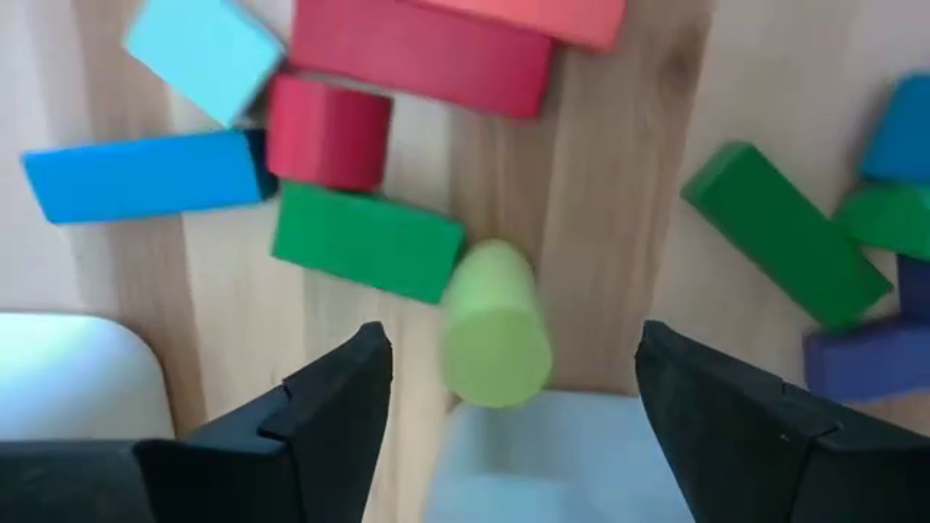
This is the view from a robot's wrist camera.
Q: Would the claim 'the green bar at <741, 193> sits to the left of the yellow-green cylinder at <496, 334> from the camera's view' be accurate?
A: No
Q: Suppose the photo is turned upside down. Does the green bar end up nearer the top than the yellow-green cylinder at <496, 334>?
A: No
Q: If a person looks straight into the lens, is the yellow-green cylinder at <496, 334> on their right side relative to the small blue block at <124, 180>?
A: No
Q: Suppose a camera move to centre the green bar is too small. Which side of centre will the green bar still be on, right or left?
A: Right
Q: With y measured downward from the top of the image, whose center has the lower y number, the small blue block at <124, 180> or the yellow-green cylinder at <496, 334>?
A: The small blue block
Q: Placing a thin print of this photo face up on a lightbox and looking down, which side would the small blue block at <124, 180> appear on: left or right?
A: Left
